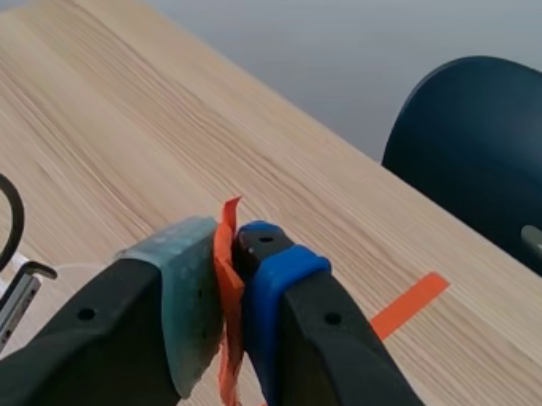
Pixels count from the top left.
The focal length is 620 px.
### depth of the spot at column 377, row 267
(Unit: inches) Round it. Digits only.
21

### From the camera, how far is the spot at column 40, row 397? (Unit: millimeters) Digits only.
71

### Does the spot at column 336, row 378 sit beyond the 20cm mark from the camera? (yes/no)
No

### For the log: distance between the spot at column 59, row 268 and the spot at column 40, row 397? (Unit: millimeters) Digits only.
494

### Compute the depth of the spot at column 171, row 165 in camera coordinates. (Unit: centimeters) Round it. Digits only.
63

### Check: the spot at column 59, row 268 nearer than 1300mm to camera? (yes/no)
Yes

